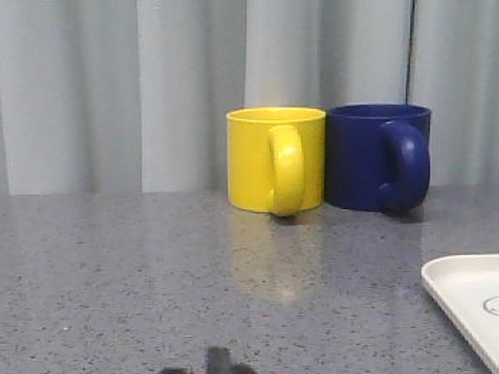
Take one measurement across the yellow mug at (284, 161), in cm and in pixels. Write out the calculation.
Actual size: about 8.3 cm
Edge pixels: (228, 161), (323, 161)
Size in the image = 323 - 228 = 95 px
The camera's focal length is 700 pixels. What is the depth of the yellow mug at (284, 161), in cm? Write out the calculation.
Depth = focal length * actual size / size in the image = 700 * 8.3 / 95 = 61.2 cm
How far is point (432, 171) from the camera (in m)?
0.683
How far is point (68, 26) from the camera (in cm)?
66.4
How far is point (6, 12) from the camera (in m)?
0.645
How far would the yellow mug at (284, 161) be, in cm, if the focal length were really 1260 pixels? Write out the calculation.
Depth = focal length * actual size / size in the image = 1260 * 8.3 / 95 = 110.1 cm
